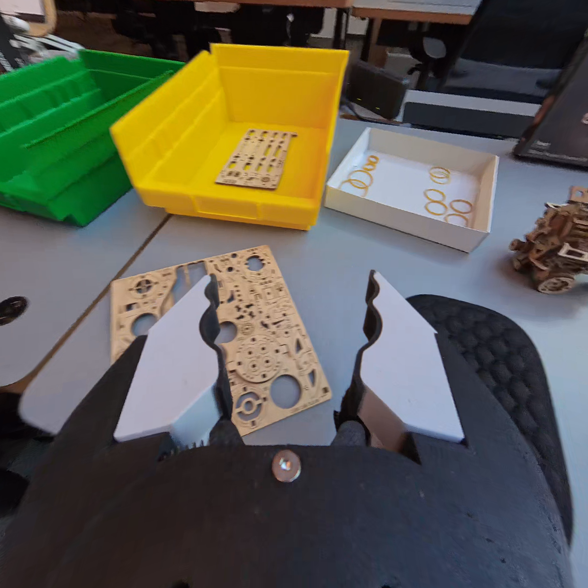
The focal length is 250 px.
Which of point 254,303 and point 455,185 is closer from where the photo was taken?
point 254,303

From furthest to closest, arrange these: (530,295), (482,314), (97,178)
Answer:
(97,178) → (530,295) → (482,314)

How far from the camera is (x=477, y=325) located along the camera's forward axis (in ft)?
0.717

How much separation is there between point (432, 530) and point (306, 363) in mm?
174

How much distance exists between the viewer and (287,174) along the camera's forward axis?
1.200 ft

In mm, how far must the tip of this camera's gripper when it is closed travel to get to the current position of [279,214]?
138

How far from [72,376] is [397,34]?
189.1 centimetres

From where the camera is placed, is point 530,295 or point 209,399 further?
point 530,295

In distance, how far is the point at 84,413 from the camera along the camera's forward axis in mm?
64

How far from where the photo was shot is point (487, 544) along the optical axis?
0.041 meters

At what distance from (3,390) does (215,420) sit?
282 mm

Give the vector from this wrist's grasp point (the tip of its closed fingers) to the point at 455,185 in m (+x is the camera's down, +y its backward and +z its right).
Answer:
(-0.143, -0.205, 0.234)

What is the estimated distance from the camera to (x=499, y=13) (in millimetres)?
852

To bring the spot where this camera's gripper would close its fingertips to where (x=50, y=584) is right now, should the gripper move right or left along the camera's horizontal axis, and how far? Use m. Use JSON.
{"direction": "left", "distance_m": 0.036}

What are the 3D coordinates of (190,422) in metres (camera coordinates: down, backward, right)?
(0.034, -0.065, -0.027)

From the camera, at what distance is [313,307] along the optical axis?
250 millimetres

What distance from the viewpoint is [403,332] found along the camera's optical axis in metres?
0.089

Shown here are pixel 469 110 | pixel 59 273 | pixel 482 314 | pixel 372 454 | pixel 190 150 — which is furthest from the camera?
pixel 469 110

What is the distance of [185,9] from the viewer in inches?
57.78

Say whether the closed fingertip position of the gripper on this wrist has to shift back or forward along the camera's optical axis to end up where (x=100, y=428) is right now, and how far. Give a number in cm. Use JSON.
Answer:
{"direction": "back", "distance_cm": 9.2}

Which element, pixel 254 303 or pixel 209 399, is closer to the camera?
pixel 209 399

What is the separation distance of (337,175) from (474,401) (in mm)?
322

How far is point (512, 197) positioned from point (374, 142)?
0.699ft

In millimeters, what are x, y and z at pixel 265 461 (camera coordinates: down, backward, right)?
(35, -51, -6)

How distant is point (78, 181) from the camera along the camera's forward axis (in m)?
0.295

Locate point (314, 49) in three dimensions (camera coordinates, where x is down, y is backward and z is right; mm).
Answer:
(-363, -367, 30)

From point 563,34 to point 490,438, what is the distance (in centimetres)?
153.9
